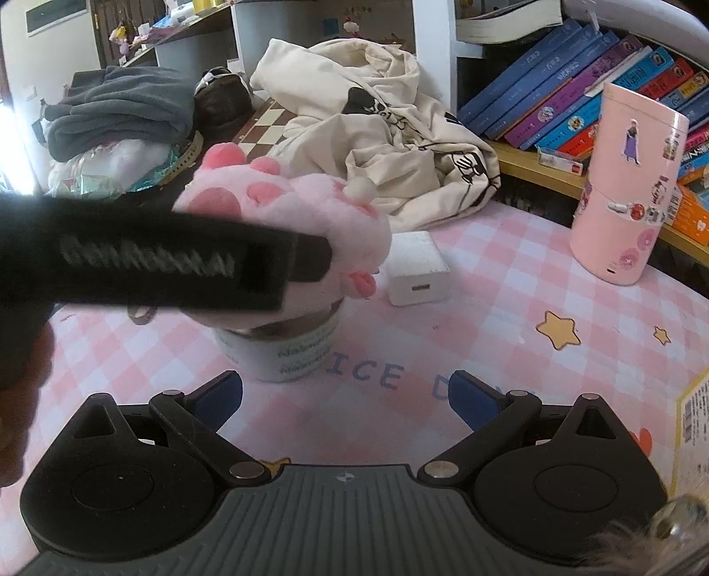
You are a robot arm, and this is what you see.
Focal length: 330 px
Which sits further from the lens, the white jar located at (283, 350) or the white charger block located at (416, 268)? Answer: the white charger block
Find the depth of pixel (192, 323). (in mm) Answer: approximately 235 millimetres
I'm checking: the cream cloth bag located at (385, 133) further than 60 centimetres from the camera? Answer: no
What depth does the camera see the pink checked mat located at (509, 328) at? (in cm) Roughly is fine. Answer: approximately 20 centimetres
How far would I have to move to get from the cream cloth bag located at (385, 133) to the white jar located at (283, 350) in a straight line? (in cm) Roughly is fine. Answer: approximately 23 centimetres
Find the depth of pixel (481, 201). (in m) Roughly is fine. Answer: approximately 0.31 metres
